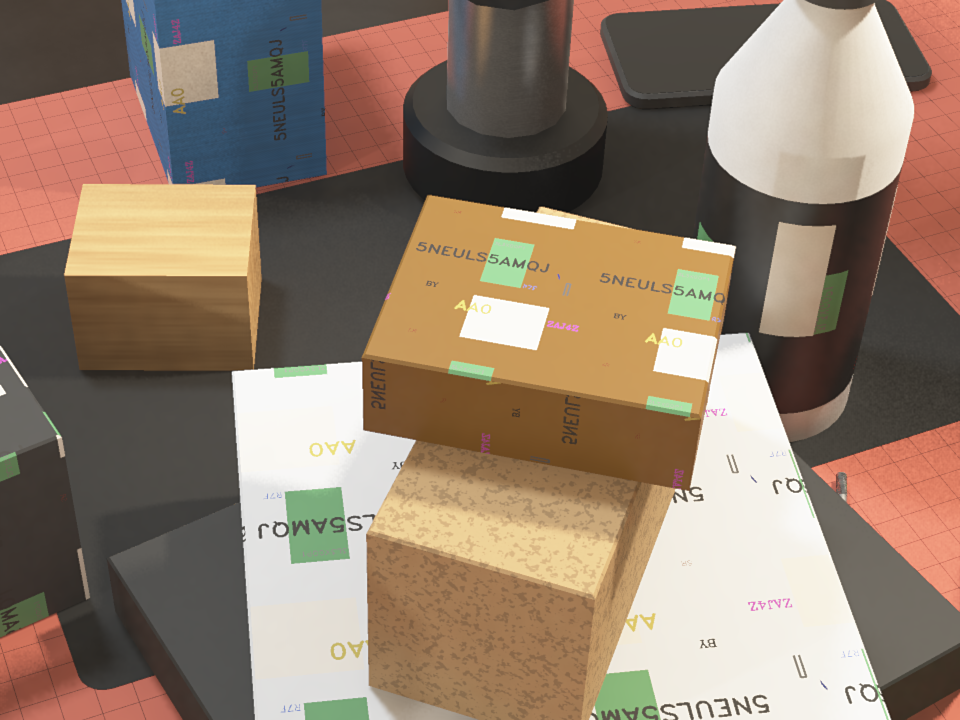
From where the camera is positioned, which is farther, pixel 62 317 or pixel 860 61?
pixel 62 317

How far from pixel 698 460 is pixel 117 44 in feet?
5.241

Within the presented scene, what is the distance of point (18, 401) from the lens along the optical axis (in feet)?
1.857

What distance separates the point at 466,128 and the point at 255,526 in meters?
0.244

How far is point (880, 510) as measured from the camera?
64.9cm

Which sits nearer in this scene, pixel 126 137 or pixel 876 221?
pixel 876 221

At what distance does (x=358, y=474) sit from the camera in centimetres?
57.5

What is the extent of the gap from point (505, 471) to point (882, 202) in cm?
19.1

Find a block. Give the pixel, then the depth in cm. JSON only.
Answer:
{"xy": [165, 277], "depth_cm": 65.8}

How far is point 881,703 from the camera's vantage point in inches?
20.39

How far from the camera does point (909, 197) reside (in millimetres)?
780

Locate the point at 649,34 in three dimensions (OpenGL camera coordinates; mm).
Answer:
(78, 149, -849)

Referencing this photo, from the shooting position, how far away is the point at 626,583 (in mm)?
513

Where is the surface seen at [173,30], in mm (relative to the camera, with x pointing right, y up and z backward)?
(-117, 126, -706)

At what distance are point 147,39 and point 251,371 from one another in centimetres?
19.5

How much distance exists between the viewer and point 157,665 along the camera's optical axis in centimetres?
57.8

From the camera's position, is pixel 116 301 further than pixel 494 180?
No

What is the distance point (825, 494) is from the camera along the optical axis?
0.615 metres
